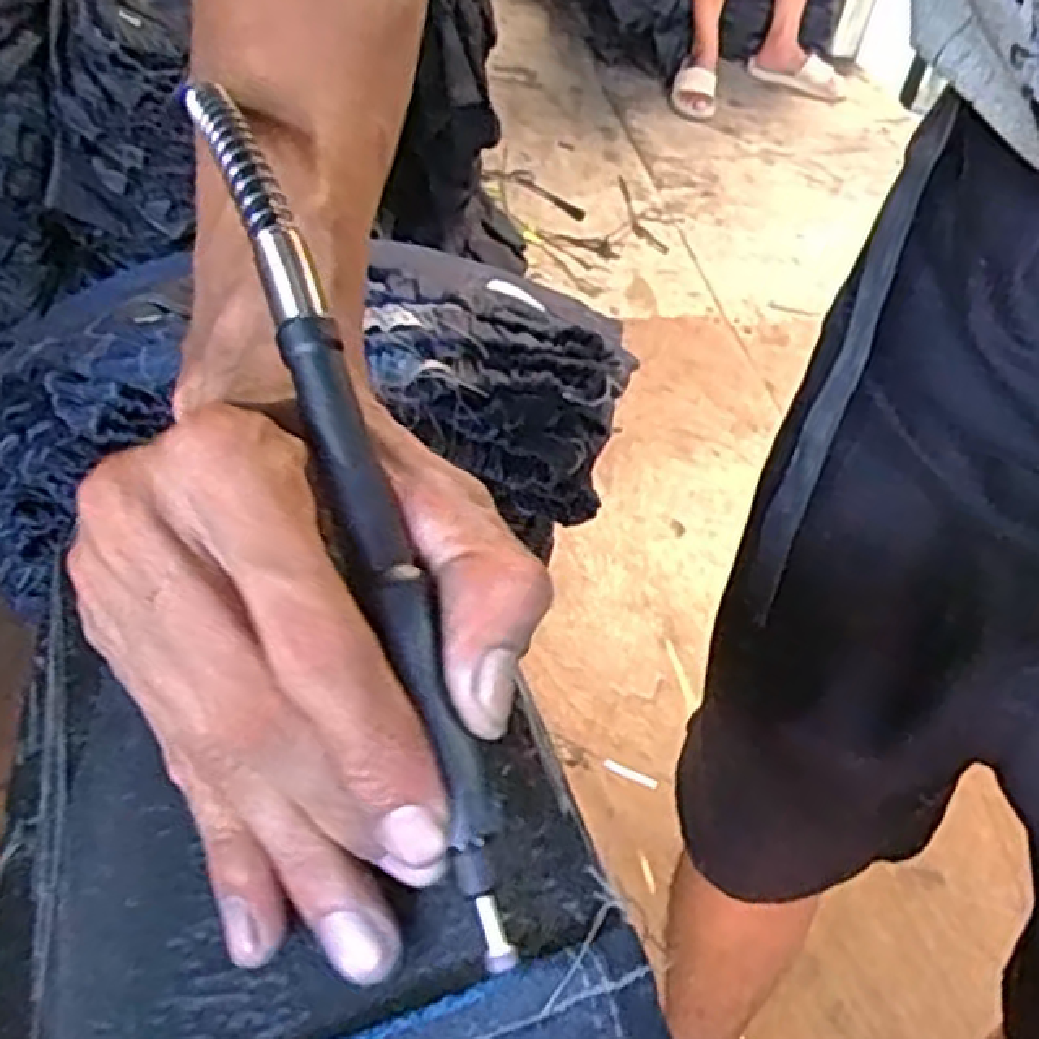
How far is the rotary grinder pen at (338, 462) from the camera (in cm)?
24.6
